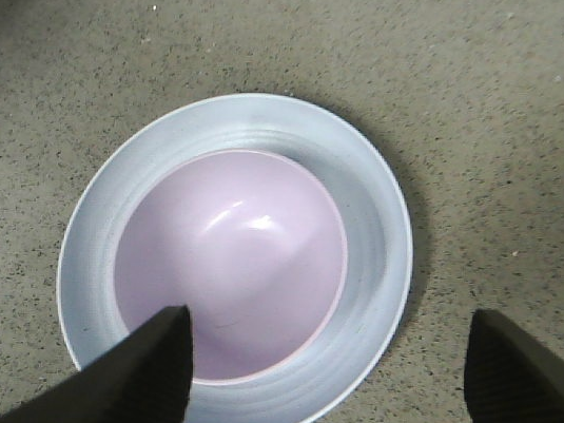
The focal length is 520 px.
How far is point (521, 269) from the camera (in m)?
0.334
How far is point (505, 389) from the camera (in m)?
0.100
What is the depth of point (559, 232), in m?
0.340
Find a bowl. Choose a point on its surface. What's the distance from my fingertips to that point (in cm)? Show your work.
Where the fingertips would meet: at (335, 343), depth: about 12.0 cm
Bowl: at (235, 237), depth: about 34.7 cm
Forward = object depth - fingertip depth = 34.7 - 12.0 = 22.7 cm
Right of the fingertips: about -6.6 cm
Down from the fingertips: about -1.3 cm
Straight-line distance = sqrt(forward^2 + right^2 + down^2) = sqrt(22.7^2 + (-6.6)^2 + (-1.3)^2) = 23.7 cm
